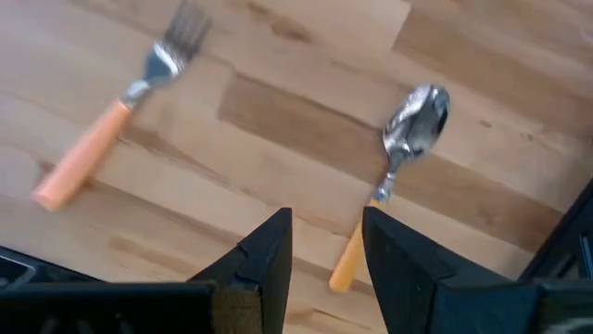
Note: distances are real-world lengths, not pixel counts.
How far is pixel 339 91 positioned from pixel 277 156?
7.1cm

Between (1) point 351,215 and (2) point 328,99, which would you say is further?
(1) point 351,215

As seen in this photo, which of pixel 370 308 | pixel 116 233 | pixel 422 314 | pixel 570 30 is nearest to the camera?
pixel 422 314

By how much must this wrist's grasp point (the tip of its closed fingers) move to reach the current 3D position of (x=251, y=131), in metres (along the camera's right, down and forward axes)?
(-0.051, -0.048, 0.132)

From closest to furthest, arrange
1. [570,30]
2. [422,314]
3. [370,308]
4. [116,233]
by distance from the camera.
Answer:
[422,314], [570,30], [116,233], [370,308]

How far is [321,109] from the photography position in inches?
9.32

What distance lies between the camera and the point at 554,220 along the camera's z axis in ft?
0.872

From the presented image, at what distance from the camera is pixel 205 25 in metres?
0.218

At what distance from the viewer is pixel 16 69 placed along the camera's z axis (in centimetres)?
22.6

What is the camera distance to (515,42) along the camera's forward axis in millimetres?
223

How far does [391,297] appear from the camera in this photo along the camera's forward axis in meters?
0.081

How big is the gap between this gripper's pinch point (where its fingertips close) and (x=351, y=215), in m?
0.159

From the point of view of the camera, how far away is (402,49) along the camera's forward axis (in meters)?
0.224

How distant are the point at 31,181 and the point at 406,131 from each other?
31.5 centimetres

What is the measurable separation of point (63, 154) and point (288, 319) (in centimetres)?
24.9

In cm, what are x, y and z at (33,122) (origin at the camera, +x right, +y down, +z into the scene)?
(-21.5, -3.7, 23.8)

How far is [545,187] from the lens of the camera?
0.842 feet

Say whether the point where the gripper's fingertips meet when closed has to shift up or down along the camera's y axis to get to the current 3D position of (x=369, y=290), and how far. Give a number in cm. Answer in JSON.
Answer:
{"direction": "down", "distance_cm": 9.8}

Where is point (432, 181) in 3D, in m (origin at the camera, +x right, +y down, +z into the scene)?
(0.110, 0.011, 0.255)

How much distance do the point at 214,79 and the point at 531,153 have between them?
0.867 ft

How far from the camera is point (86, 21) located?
0.713 ft

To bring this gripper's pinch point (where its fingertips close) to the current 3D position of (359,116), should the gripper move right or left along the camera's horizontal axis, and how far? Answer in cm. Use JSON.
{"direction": "right", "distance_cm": 3.5}

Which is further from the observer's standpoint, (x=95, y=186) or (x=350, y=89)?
(x=95, y=186)

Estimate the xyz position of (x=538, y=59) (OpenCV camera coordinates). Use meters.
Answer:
(0.180, -0.082, 0.227)

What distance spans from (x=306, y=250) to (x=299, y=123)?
0.378 ft

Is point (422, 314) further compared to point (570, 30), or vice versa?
point (570, 30)

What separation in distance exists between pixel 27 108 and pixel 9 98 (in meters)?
0.013
